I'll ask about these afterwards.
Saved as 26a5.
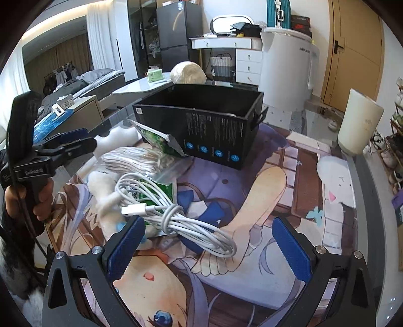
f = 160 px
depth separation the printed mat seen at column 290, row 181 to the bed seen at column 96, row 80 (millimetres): 1009
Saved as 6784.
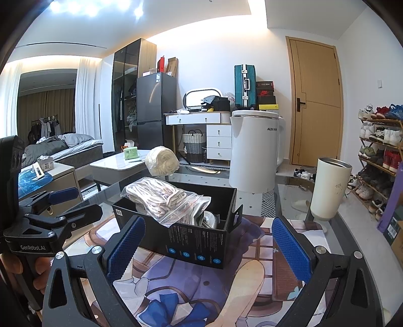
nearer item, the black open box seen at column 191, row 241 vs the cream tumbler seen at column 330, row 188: black open box
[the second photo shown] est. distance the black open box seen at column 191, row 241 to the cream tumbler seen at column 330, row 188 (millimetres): 277
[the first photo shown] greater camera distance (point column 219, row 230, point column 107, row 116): point column 107, row 116
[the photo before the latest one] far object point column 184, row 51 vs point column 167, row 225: point column 184, row 51
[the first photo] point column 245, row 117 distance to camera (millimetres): 148
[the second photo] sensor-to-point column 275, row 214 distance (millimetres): 311
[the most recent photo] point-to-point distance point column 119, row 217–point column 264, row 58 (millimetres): 2607
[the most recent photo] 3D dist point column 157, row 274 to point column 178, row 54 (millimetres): 3066
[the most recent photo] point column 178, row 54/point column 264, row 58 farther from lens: point column 178, row 54
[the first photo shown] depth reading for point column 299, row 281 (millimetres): 99
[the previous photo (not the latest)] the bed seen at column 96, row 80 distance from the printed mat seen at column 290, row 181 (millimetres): 2071
